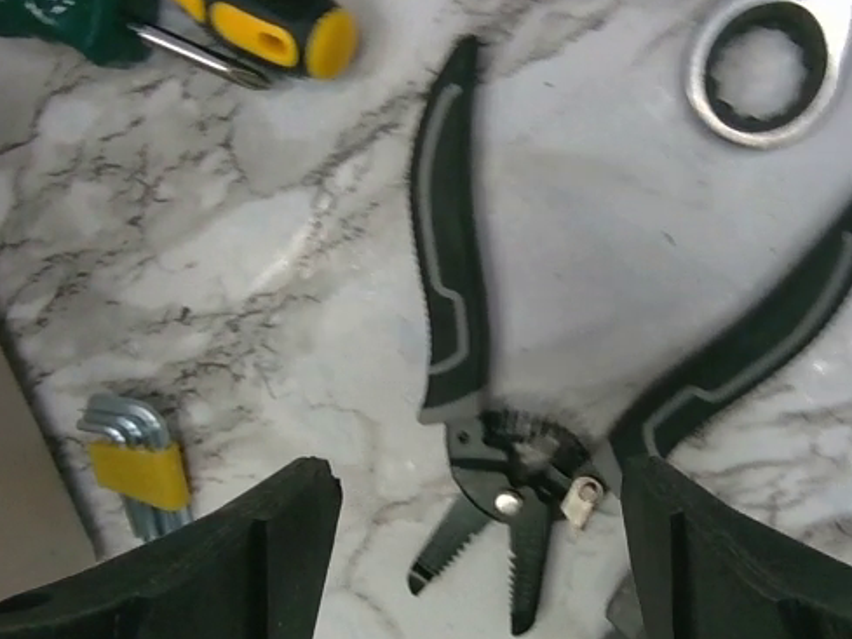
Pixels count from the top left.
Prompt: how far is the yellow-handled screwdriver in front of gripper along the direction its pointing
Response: 9.2 cm

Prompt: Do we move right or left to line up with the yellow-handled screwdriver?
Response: left

